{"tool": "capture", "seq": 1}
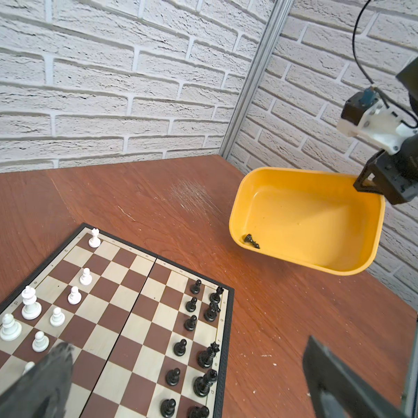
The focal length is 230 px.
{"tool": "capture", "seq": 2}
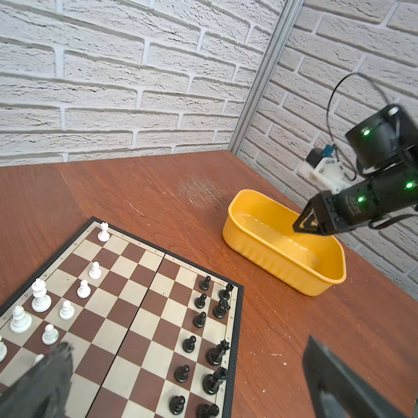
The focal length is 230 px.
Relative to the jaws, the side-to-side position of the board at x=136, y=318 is 68 mm to the left.
